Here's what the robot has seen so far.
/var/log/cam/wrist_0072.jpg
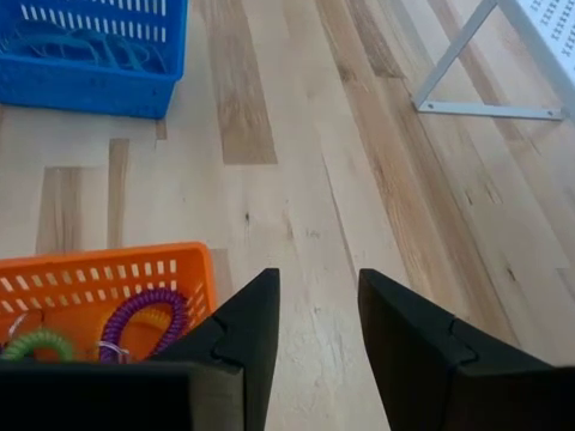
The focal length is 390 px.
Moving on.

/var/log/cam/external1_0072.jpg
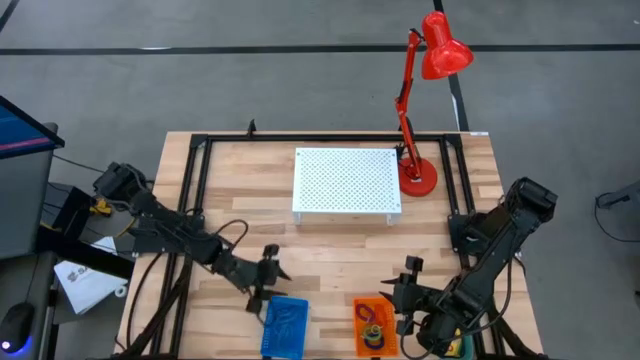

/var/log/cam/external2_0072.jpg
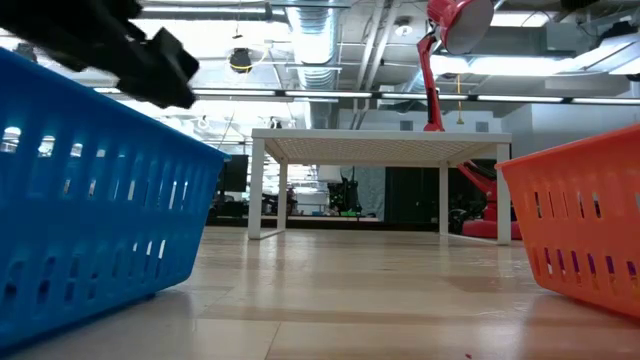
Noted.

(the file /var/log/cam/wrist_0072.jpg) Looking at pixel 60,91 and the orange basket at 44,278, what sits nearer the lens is the orange basket at 44,278.
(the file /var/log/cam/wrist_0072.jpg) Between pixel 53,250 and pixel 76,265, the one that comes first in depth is pixel 76,265.
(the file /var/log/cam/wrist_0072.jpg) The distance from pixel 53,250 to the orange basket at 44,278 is 2 in.
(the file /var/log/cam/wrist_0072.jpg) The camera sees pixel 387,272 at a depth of 12 in.
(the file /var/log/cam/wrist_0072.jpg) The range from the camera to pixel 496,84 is 19 in.
